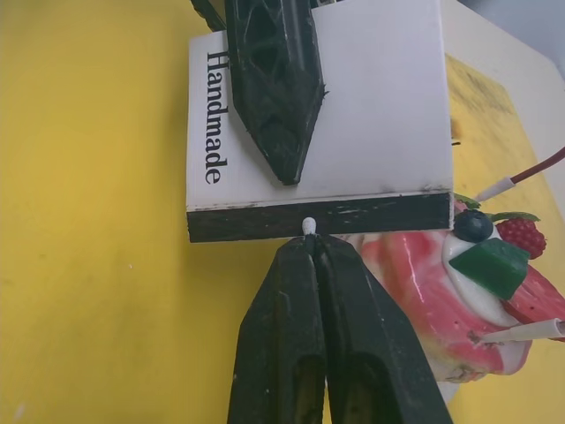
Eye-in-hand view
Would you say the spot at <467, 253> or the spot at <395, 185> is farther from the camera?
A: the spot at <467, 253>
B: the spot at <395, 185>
A: the spot at <467, 253>
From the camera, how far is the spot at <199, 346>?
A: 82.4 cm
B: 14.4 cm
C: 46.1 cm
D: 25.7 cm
B: 14.4 cm
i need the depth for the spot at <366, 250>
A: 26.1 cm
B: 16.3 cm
B: 16.3 cm
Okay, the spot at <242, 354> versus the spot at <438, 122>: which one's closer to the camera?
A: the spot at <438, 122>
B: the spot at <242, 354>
B: the spot at <242, 354>
